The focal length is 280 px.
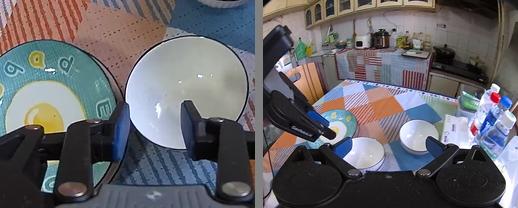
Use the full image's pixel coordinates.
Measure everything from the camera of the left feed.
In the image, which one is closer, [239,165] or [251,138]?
[239,165]

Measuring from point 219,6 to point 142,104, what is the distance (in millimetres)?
147

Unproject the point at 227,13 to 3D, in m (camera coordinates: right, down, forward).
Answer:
(0.134, -0.117, 0.341)

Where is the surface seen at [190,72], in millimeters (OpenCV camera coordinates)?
(69, -34, 300)

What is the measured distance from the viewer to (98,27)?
368mm

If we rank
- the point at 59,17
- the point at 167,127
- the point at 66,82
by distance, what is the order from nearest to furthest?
the point at 167,127, the point at 66,82, the point at 59,17

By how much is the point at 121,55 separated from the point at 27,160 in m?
0.286

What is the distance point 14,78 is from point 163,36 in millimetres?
204

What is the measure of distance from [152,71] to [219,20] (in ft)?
0.418

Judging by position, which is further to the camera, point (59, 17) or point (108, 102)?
point (59, 17)

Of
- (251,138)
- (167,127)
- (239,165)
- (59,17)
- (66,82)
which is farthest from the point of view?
(59,17)

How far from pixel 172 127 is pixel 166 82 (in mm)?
49

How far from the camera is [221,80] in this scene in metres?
0.290

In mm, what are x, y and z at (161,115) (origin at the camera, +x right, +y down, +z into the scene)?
(36, 13, 300)

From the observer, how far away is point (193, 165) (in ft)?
1.051

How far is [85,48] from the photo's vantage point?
0.366 m

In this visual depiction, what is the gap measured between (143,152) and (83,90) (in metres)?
0.102

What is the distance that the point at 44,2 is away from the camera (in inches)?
15.31

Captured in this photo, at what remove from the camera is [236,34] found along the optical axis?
335 millimetres

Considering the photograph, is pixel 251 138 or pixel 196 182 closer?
pixel 251 138

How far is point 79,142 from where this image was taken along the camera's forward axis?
0.090 metres

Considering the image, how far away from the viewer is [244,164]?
7.5 cm

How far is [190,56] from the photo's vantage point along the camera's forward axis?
29.2 cm
